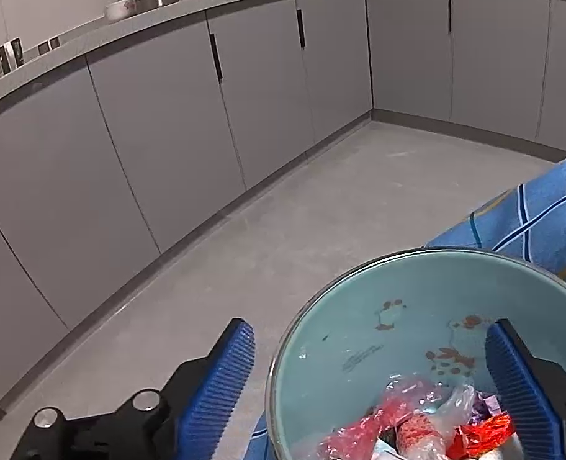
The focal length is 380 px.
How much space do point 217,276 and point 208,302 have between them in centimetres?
10.7

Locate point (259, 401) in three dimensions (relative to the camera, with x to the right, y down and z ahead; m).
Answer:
(-0.070, 0.396, 0.832)

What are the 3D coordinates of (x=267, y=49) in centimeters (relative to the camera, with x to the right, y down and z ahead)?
(-7.8, -61.8, 122.7)

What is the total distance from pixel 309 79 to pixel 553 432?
1.52 metres

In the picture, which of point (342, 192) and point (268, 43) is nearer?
point (268, 43)

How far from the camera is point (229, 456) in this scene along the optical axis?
733 millimetres

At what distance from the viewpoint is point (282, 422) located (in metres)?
0.19

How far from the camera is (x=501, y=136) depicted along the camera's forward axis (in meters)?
1.42

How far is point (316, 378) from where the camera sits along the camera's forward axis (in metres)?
0.27

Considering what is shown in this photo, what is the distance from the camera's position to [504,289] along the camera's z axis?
0.25 metres

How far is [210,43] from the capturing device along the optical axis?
1.06 metres

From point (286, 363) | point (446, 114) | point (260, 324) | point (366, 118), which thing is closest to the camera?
point (286, 363)

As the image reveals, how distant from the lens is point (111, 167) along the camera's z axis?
0.98 meters

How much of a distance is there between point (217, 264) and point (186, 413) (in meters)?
1.18

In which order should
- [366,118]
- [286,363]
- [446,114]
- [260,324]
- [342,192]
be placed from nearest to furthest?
1. [286,363]
2. [260,324]
3. [342,192]
4. [446,114]
5. [366,118]

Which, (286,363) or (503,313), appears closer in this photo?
(286,363)

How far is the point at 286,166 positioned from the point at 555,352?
138.5cm

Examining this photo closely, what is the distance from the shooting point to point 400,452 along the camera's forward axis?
0.26 meters

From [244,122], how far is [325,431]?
1.15 m

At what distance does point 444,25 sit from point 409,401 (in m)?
1.52

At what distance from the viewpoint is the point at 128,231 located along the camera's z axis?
1.09 metres

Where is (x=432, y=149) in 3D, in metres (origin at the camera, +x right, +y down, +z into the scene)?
(0.645, -0.357, 1.556)
